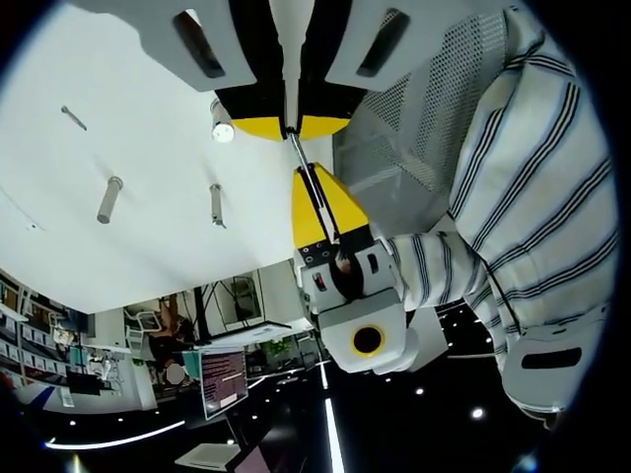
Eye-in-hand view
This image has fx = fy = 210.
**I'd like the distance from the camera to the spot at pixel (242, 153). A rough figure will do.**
about 0.25 m

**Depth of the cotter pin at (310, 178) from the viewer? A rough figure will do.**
about 0.12 m

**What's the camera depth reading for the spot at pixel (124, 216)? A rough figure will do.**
about 0.25 m

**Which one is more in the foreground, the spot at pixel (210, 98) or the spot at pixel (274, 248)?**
the spot at pixel (210, 98)

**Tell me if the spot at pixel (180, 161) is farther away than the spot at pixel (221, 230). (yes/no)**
no

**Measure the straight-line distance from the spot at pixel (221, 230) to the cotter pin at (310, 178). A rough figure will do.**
about 0.30 m

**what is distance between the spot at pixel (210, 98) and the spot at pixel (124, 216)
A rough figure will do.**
about 0.24 m

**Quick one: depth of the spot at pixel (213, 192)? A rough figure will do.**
about 0.27 m

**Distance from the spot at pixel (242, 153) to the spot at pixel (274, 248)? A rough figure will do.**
about 0.28 m

